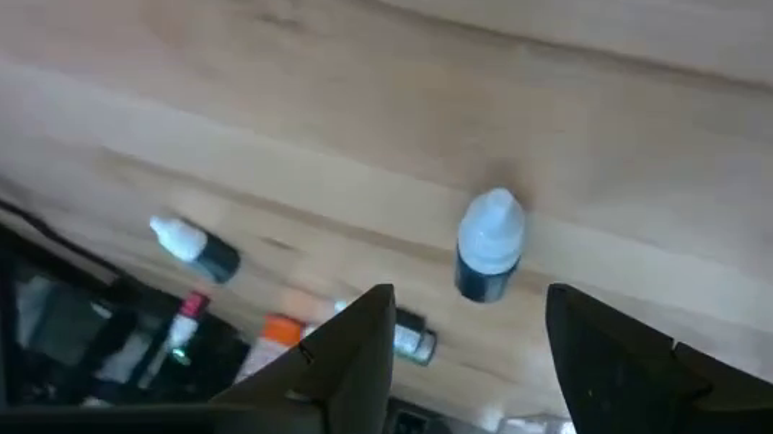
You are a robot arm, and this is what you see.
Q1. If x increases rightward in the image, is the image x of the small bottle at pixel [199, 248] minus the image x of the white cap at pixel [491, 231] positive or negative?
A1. negative

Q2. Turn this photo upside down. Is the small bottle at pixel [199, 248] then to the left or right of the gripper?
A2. right

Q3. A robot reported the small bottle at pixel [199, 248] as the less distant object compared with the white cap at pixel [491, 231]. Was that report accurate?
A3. no

